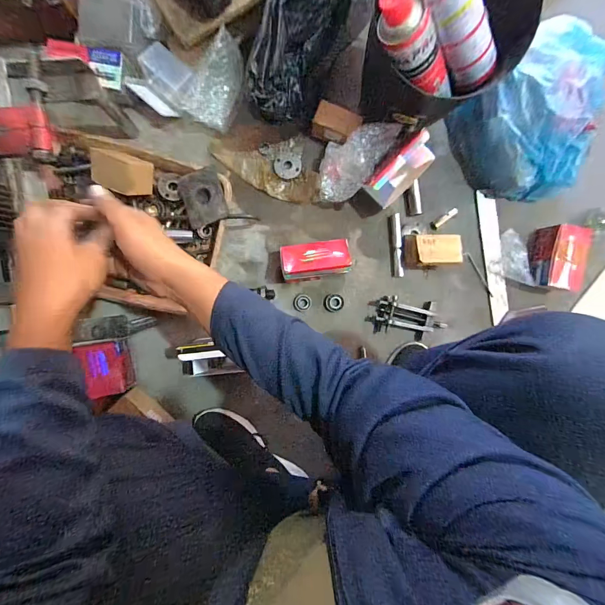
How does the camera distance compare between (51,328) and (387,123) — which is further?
(387,123)

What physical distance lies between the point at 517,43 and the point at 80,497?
30.92 inches

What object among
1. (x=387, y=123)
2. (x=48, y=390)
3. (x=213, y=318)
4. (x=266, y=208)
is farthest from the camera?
(x=266, y=208)

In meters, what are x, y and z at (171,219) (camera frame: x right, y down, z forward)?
(-0.262, -0.167, 0.647)

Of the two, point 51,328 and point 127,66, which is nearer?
point 51,328

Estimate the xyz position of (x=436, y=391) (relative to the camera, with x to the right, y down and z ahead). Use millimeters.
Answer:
(132, 88, 319)

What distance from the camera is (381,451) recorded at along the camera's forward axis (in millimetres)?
277

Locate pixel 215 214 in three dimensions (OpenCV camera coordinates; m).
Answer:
(-0.163, -0.164, 0.603)

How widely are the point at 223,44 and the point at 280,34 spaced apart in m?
0.109

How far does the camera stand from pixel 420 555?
20.5cm

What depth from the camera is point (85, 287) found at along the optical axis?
0.322 metres

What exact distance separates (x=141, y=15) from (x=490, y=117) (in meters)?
0.633

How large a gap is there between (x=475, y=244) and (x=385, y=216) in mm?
207

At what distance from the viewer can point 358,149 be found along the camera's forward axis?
55.2 cm

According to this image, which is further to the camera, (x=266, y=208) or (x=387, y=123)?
(x=266, y=208)

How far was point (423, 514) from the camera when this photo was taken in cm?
22.5

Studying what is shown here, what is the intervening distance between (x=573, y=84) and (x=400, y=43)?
34.7 cm

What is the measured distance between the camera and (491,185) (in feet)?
2.134

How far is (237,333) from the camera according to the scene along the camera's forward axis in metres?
0.371

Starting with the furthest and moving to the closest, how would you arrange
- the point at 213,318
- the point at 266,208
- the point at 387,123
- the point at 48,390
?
the point at 266,208 > the point at 387,123 > the point at 213,318 > the point at 48,390

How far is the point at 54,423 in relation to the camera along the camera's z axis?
0.296 metres

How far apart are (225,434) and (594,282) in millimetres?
846

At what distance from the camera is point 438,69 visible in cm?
47.8
